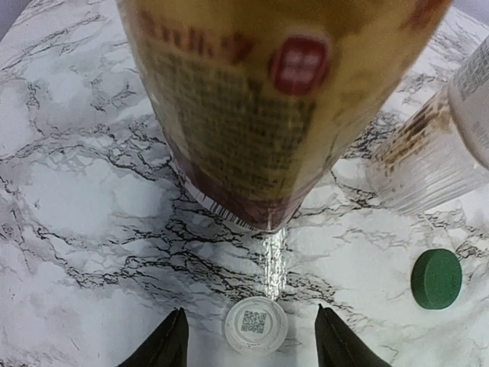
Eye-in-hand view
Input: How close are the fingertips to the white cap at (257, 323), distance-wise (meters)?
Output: The white cap at (257, 323) is 0.035 meters away.
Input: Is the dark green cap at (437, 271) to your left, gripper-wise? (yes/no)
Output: no
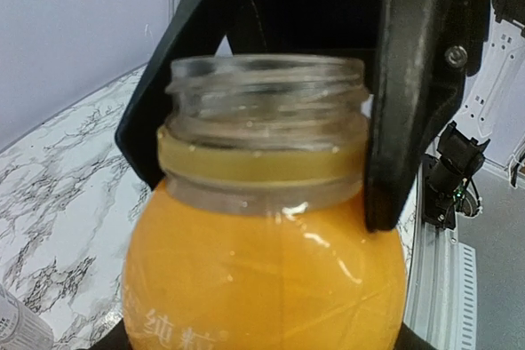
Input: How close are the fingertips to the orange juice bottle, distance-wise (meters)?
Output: The orange juice bottle is 0.051 meters away.
